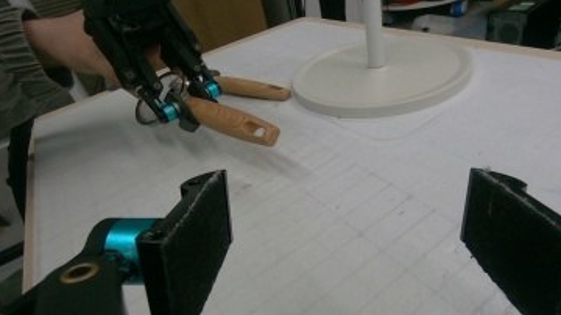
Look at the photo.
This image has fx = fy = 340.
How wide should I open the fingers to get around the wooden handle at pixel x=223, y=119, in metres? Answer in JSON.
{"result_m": 0.021}
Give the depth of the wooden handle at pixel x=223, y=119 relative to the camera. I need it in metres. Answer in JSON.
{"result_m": 0.276}
